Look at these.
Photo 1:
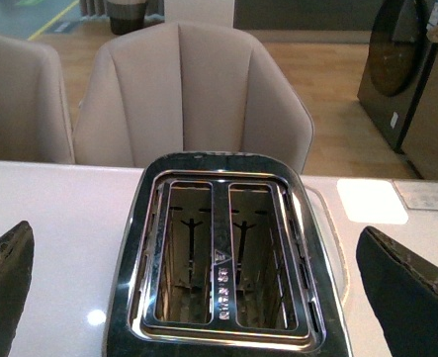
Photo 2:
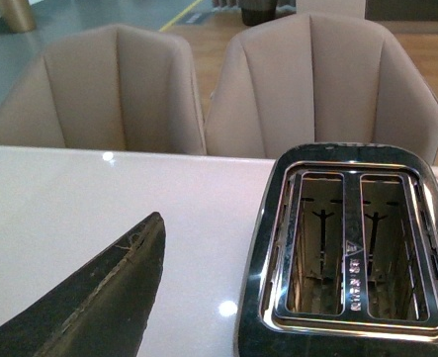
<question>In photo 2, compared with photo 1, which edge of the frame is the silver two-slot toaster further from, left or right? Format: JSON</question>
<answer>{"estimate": "left"}</answer>
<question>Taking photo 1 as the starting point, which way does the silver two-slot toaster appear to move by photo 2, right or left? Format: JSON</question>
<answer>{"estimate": "right"}</answer>
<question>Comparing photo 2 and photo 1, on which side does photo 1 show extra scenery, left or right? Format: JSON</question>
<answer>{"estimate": "right"}</answer>
